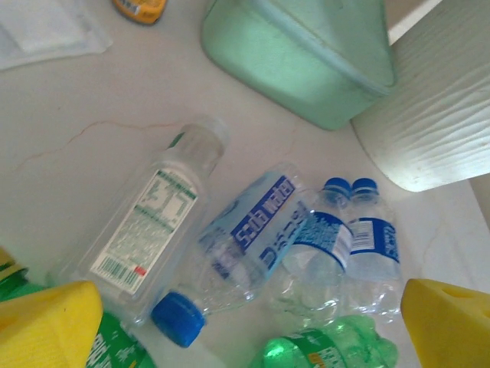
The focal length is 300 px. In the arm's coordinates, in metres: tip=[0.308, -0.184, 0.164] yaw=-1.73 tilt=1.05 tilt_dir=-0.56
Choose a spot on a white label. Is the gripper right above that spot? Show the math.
White label: pixel (125, 262)
Going straight down, the gripper lands at: (155, 314)
Gap right in the picture: about -0.021 m
Gap up in the picture: about 0.024 m
Picture right, in the arm's axes = (cos(yaw), sin(yaw)) = (cos(-1.73), sin(-1.73)) = (-0.159, -0.987)
Picture up, in the arm's axes = (-sin(yaw), cos(yaw)) = (0.987, -0.159)
Move = gap right * picture right + gap up * picture up = -0.021 * (-0.159, -0.987) + 0.024 * (0.987, -0.159) = (0.027, 0.017) m
Goal = tip + move = (0.308, -0.184) + (0.027, 0.017) = (0.335, -0.167) m
Length of the move = sqrt(0.027^2 + 0.017^2) = 0.032 m
Lined up (within 0.02 m)? 0.032 >= 0.02, so no
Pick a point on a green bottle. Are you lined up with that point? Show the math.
Green bottle: pixel (349, 343)
Going straight down, the gripper lands at: (155, 314)
Gap right in the picture: about 0.151 m
Gap up in the picture: about -0.015 m
Picture right, in the arm's axes = (cos(yaw), sin(yaw)) = (cos(-1.73), sin(-1.73)) = (-0.159, -0.987)
Picture up, in the arm's axes = (-sin(yaw), cos(yaw)) = (0.987, -0.159)
Move = gap right * picture right + gap up * picture up = 0.151 * (-0.159, -0.987) + (-0.015) * (0.987, -0.159) = (-0.039, -0.147) m
Goal = tip + move = (0.308, -0.184) + (-0.039, -0.147) = (0.269, -0.331) m
Length of the move = sqrt((-0.039)^2 + (-0.147)^2) = 0.152 m
Lined up (within 0.02 m)? 0.152 >= 0.02, so no
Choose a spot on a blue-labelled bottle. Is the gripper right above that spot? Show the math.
Blue-labelled bottle: pixel (237, 252)
Going straight down, the gripper lands at: (155, 314)
Gap right in the picture: about 0.049 m
Gap up in the picture: about 0.039 m
Picture right, in the arm's axes = (cos(yaw), sin(yaw)) = (cos(-1.73), sin(-1.73)) = (-0.159, -0.987)
Picture up, in the arm's axes = (-sin(yaw), cos(yaw)) = (0.987, -0.159)
Move = gap right * picture right + gap up * picture up = 0.049 * (-0.159, -0.987) + 0.039 * (0.987, -0.159) = (0.031, -0.055) m
Goal = tip + move = (0.308, -0.184) + (0.031, -0.055) = (0.339, -0.239) m
Length of the move = sqrt(0.031^2 + (-0.055)^2) = 0.063 m
Lined up (within 0.02 m)? 0.063 >= 0.02, so no
